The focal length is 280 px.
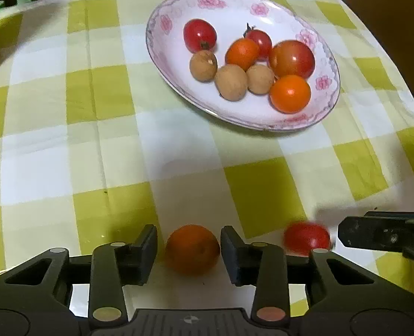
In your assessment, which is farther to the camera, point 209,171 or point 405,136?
point 405,136

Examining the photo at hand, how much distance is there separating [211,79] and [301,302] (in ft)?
0.618

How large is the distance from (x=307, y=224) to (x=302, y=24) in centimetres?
21.3

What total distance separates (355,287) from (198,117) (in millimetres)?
179

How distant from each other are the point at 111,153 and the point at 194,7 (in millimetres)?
175

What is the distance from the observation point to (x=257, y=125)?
0.190 meters

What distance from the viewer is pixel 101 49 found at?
0.230 m

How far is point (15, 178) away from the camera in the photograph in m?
0.165

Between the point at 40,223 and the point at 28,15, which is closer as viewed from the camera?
the point at 40,223

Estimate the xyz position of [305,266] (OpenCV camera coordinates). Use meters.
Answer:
(0.038, 0.037, 0.096)

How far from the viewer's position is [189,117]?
0.221 meters

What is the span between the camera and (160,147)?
20.4cm

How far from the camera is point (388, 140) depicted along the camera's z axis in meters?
0.264

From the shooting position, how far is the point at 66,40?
22.6cm

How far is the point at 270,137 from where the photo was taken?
23.0cm

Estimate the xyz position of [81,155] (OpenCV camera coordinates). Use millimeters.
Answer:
(-90, -9, 186)

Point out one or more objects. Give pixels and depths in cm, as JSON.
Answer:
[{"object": "cherry tomato", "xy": [305, 237], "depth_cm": 17.3}, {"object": "tabletop", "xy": [43, 148], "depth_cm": 18.0}, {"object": "flowered plate", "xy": [325, 102], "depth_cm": 22.0}, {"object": "orange tomato", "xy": [193, 248], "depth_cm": 14.4}]

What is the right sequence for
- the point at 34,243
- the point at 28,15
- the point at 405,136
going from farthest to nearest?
the point at 405,136
the point at 28,15
the point at 34,243
